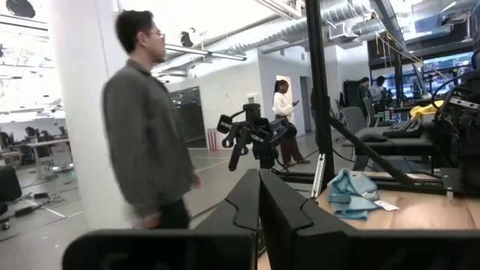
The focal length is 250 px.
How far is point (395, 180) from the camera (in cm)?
71.7
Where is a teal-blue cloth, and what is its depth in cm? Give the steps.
Pixel: (352, 196)
Opposite edges: (329, 194), (376, 194)
Apparent size = 376 - 329 = 47 px
Real size ≈ 13.4 cm
Distance from the camera = focal length * real size / apparent size = 250 * 13.4 / 47 = 71.3 cm
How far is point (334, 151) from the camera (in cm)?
85.6
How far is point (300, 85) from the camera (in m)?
5.83
